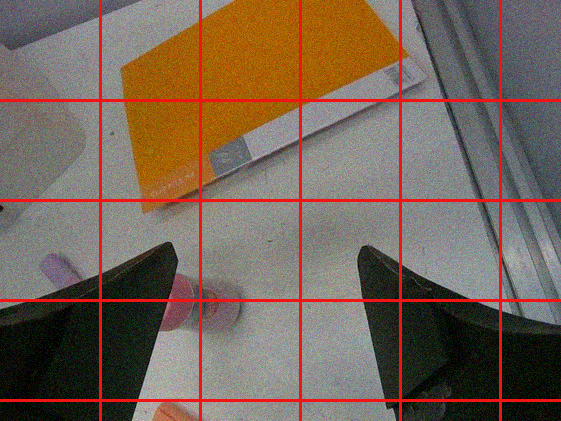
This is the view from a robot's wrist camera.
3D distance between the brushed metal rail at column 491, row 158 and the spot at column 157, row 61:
40.9 cm
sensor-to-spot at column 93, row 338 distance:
8.5 cm
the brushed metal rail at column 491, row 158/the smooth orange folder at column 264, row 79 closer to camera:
The brushed metal rail
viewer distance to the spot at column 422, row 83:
34.1 cm
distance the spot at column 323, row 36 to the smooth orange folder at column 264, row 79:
8.3 cm
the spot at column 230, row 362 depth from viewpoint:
31.6 cm
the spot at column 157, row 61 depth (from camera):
44.8 cm
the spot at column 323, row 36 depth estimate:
38.2 cm
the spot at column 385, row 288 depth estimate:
11.5 cm
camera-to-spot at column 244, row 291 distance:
33.2 cm
